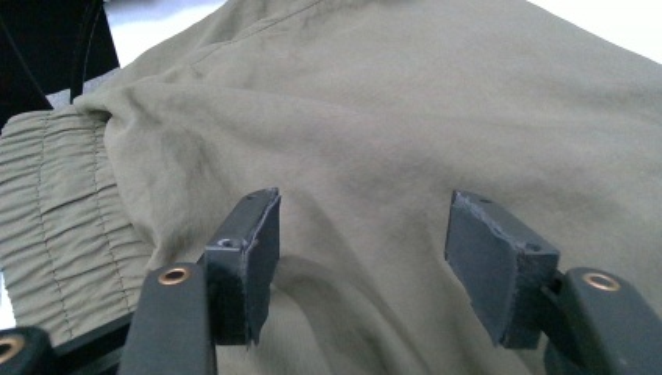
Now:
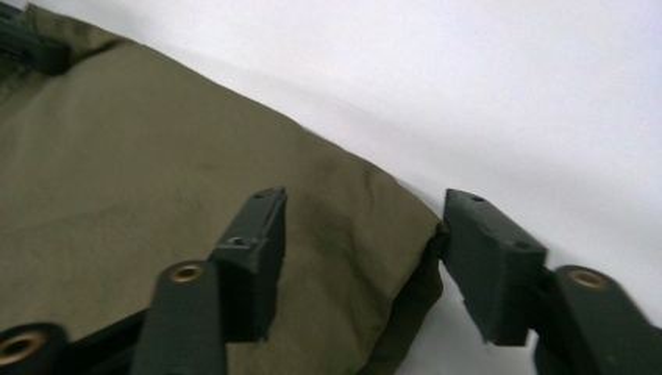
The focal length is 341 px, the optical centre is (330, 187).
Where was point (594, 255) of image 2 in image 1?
out of view
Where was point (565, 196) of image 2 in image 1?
out of view
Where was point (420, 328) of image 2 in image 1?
out of view
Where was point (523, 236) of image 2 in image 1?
on the gripper
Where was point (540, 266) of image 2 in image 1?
on the gripper
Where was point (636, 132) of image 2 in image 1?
out of view
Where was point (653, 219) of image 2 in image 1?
out of view
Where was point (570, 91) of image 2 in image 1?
out of view
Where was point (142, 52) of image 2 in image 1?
out of view
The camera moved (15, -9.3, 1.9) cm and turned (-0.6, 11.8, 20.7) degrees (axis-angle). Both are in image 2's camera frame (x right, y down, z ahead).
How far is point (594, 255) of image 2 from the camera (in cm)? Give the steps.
Match in image 1: out of view, so can't triangulate
Depth by eye ≈ 11.9 cm
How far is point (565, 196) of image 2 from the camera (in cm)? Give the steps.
Match in image 1: out of view, so can't triangulate
Depth by eye ≈ 13.0 cm
